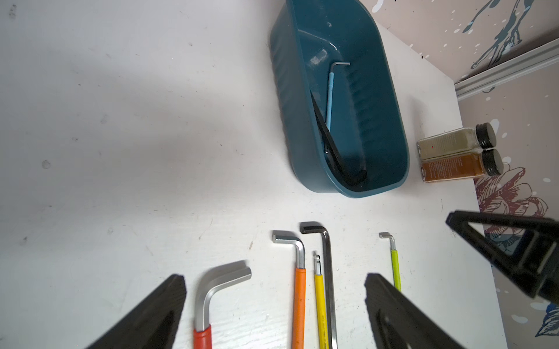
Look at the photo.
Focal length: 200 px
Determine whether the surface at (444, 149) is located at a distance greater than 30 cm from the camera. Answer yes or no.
yes
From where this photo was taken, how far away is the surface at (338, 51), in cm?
32.0
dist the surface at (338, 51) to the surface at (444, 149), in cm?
27.2
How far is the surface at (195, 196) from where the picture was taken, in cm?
18.3
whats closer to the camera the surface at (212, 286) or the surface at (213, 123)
surface at (212, 286)
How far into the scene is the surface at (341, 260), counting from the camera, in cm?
25.8
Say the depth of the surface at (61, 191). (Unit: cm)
14.0
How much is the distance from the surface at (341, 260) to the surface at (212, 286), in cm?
16.8
